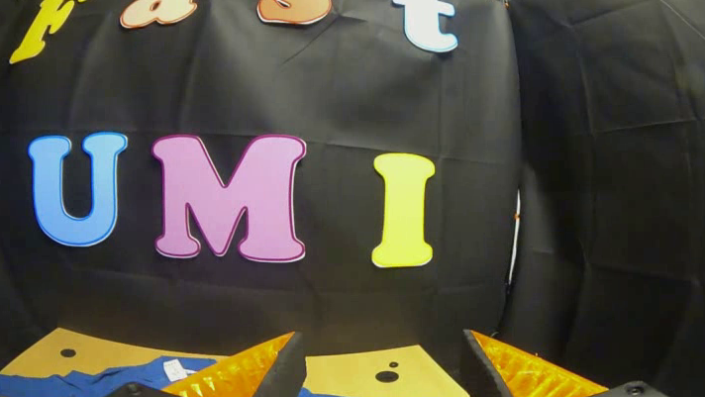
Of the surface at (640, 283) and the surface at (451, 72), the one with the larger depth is the surface at (451, 72).
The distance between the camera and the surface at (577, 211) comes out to 0.733 m.
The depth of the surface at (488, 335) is 0.905 m.
